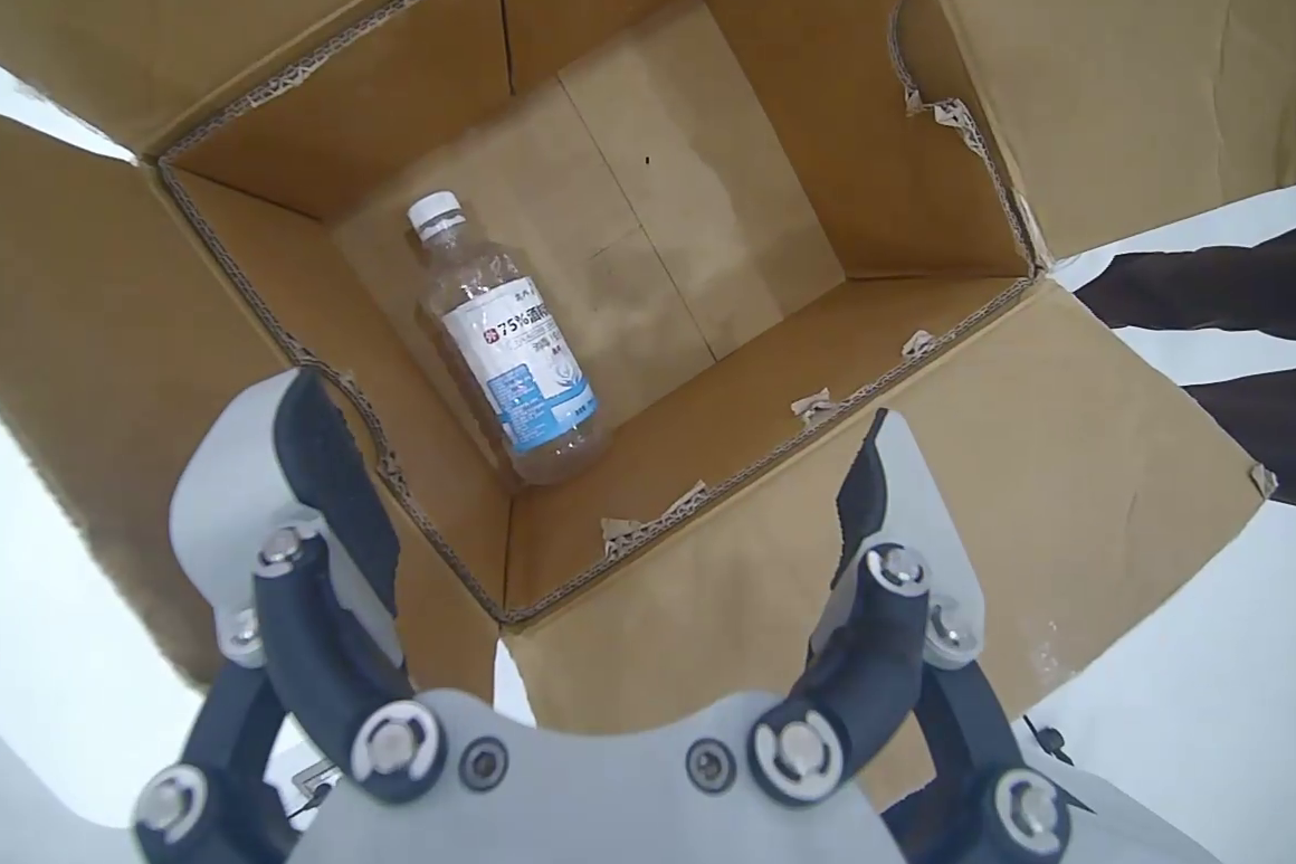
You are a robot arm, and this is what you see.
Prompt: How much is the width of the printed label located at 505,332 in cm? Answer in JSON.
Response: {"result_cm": 5.6}

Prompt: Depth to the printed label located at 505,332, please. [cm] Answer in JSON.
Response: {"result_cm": 29.9}

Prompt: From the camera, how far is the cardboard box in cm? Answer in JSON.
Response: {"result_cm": 34.0}

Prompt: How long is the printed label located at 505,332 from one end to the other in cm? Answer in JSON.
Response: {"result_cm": 9.0}

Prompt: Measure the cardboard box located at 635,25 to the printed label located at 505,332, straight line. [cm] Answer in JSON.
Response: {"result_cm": 22.2}

